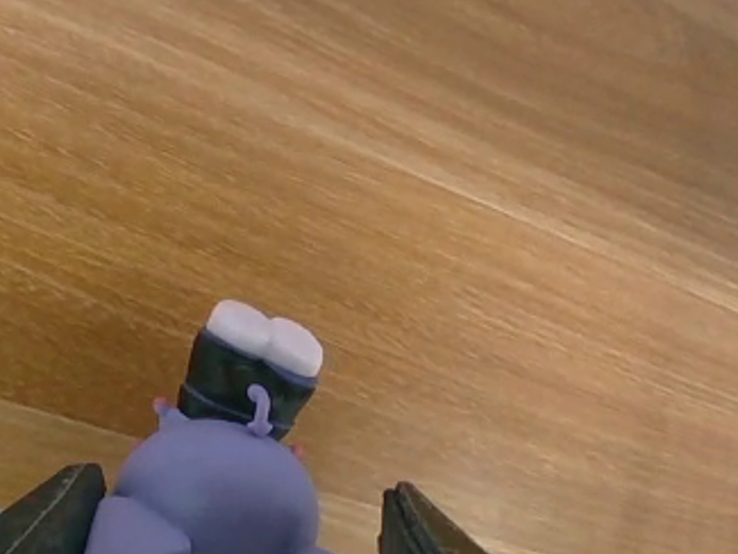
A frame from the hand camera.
How far does the camera sit from the point at (214, 389)? [millimeters] Leave out the unit.

147

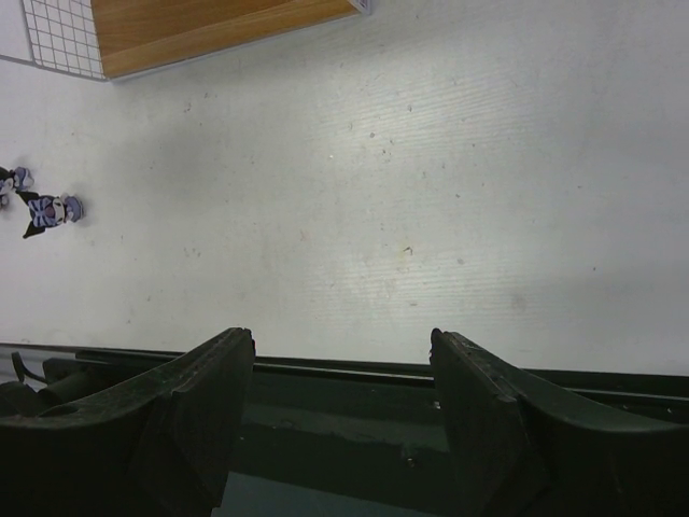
How far does the camera sit from the point at (538, 50)? [millimeters] Leave out the unit.

299

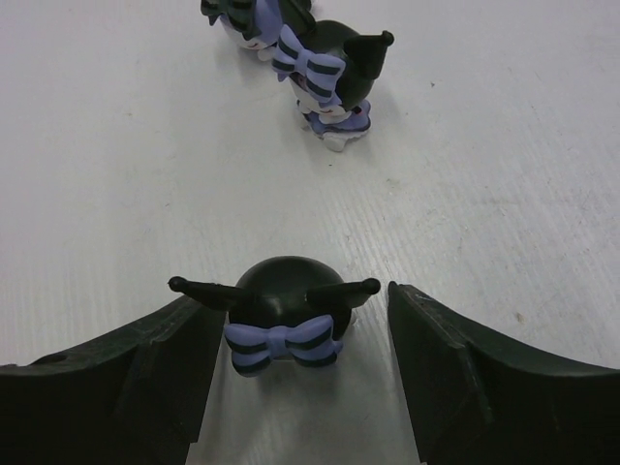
How far does the camera sit from the point at (422, 221)? [millimeters] Leave out the unit.

157

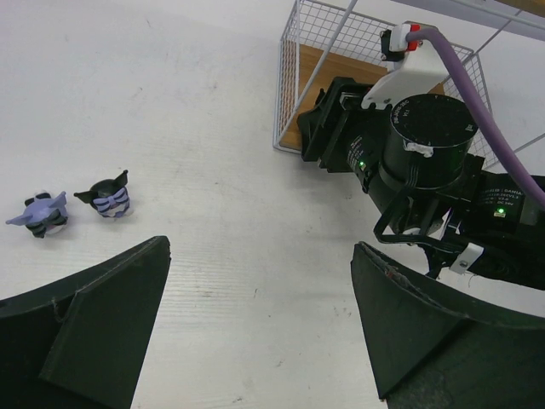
How far does the camera sit from the point at (493, 47)? [millimeters] Leave out the unit.

683

